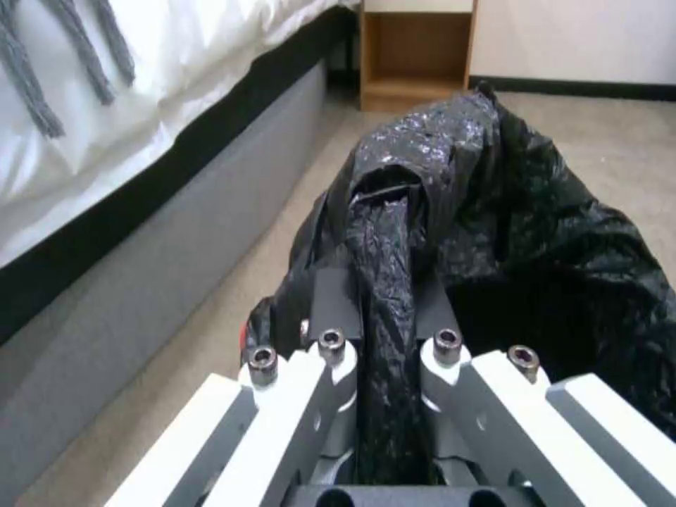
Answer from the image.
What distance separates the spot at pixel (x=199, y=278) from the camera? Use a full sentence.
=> Looking through the camera, the spot at pixel (x=199, y=278) is about 65.3 centimeters away.
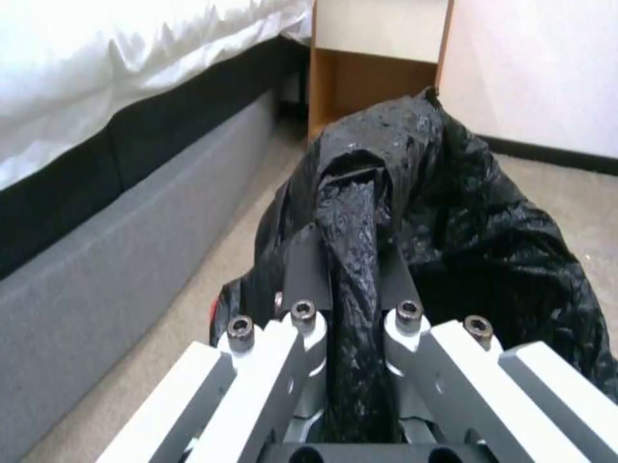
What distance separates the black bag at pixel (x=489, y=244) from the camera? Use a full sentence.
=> Looking through the camera, the black bag at pixel (x=489, y=244) is about 22.6 centimeters away.
